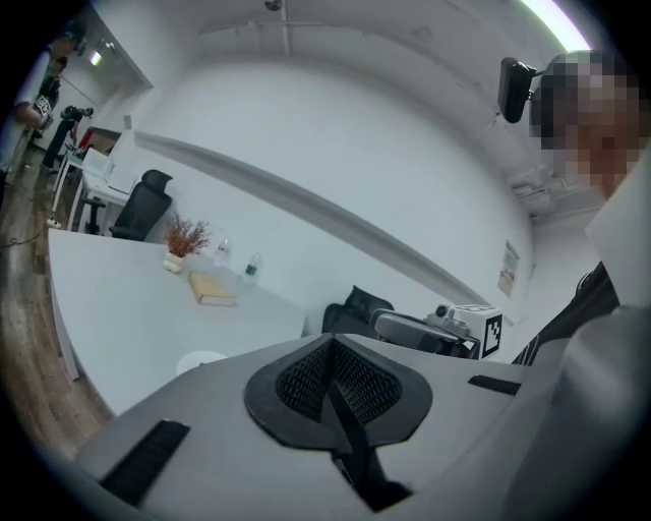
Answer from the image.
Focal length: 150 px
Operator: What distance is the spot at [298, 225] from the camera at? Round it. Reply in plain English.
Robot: The spot at [298, 225] sits 107 centimetres from the camera.
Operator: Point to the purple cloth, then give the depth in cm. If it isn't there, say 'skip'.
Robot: skip
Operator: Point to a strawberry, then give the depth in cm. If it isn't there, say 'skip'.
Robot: skip
